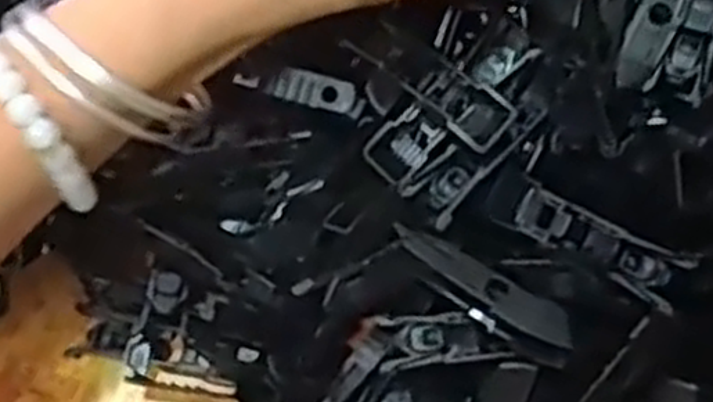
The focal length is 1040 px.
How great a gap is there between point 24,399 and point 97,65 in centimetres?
16.6

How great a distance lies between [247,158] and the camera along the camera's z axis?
0.370m

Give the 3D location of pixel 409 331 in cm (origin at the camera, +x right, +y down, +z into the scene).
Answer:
(1.8, 4.4, 36.1)

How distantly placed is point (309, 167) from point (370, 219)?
1.18 inches

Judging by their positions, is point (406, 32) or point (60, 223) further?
point (60, 223)

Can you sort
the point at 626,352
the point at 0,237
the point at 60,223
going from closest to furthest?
the point at 0,237, the point at 626,352, the point at 60,223

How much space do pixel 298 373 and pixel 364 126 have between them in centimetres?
8.7

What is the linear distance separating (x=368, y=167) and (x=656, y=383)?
0.124m

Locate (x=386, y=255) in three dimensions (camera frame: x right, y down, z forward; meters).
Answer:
(0.010, 0.018, 0.347)

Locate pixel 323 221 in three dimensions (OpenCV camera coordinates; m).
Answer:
(-0.012, 0.007, 0.359)

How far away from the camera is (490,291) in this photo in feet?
1.099

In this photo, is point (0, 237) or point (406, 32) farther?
point (406, 32)

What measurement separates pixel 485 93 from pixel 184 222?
11.9 cm

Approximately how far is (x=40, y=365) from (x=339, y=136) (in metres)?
0.142

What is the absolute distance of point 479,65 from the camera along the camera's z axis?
36.4 centimetres

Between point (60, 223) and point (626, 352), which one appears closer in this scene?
point (626, 352)

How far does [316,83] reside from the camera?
360mm

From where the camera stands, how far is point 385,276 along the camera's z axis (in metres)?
0.347

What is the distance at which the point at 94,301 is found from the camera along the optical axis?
1.289ft

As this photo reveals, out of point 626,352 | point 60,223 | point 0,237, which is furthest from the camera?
point 60,223

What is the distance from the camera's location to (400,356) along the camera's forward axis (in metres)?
0.358

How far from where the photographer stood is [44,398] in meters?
0.387

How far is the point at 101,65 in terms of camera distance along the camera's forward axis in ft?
0.896
